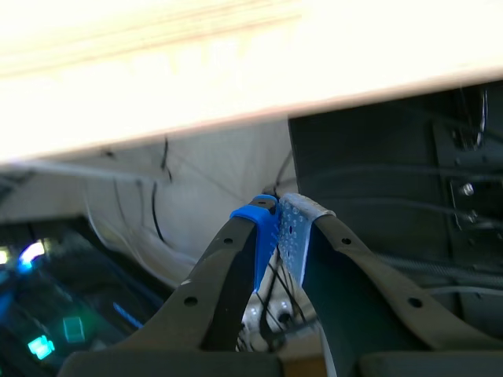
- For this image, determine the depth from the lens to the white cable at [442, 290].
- 342 millimetres
